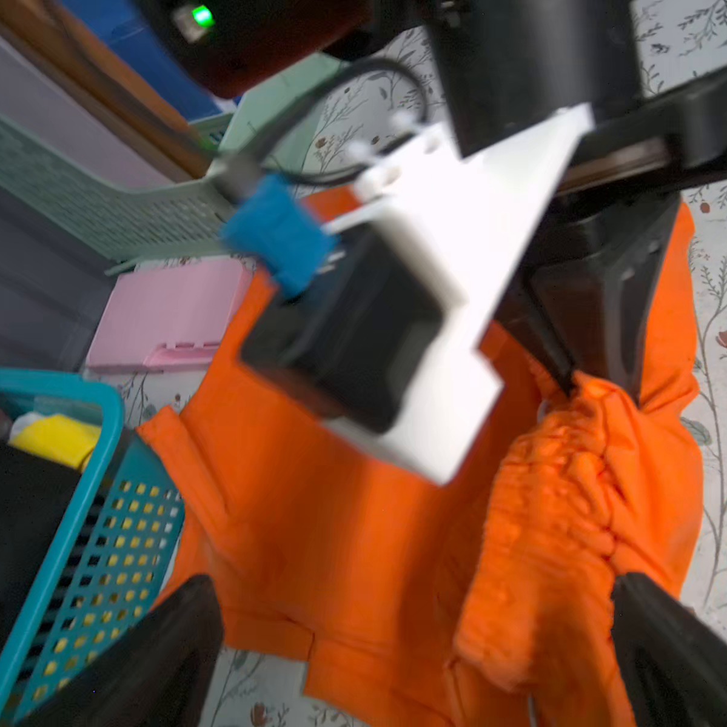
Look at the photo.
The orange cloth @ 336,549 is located 17.5 cm from the end effector's fingertips.
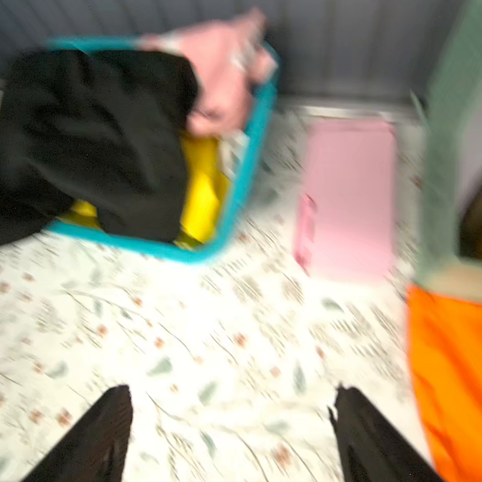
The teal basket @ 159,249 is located 20.7 cm from the end effector's fingertips.
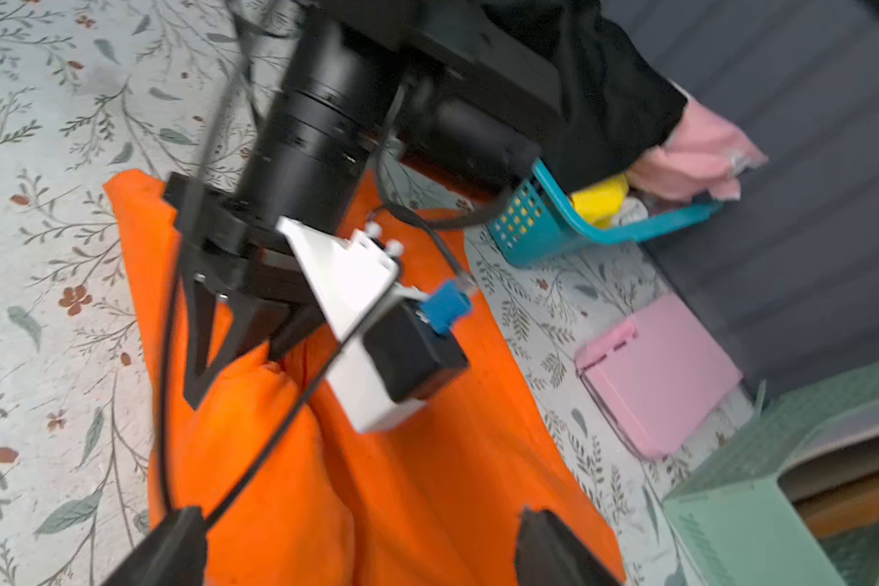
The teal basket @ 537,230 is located 36.1 cm from the end effector's fingertips.
